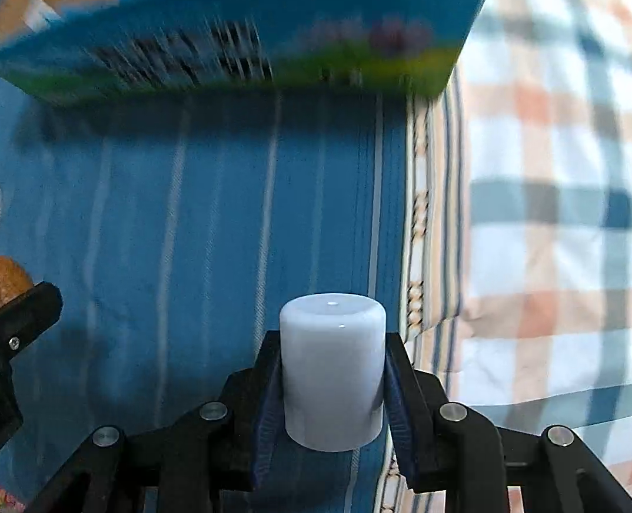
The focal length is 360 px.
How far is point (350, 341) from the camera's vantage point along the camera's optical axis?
0.312ft

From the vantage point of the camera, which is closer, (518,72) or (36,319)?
(36,319)

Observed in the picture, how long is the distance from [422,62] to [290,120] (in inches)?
3.66

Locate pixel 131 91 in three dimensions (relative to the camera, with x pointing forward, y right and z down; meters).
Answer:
(0.229, -0.141, -0.123)

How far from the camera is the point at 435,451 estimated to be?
0.215ft

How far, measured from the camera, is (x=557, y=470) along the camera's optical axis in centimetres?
4.9

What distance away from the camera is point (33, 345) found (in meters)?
0.229

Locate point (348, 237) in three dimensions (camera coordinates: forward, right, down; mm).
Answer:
(217, 20, -11)

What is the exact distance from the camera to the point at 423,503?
196 millimetres

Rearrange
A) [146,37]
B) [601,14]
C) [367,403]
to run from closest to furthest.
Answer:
1. [367,403]
2. [146,37]
3. [601,14]

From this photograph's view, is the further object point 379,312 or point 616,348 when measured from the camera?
point 616,348

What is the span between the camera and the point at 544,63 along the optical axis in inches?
8.21

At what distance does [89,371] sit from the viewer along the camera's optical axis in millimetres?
224

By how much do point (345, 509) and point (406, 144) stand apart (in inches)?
9.69

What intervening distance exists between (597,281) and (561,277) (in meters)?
0.033

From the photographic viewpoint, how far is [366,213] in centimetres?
21.8

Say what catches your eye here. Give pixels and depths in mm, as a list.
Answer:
- white cylinder (333,368): 97 mm

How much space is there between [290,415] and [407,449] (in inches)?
1.73
